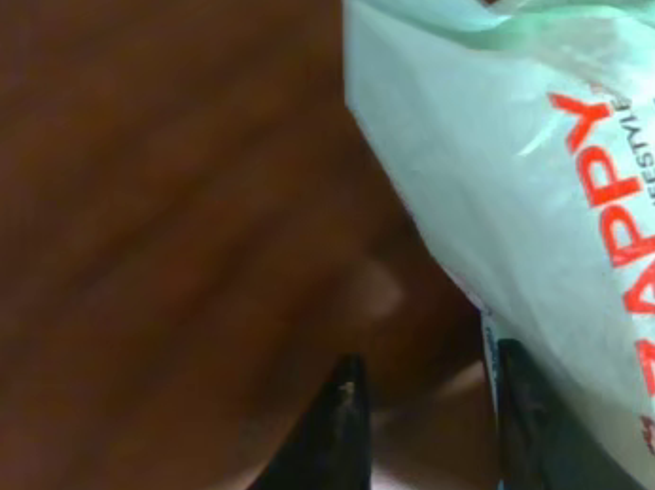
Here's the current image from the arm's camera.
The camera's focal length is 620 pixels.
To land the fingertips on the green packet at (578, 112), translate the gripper 2.0 cm to the right, 4.7 cm up and 0.0 cm forward.
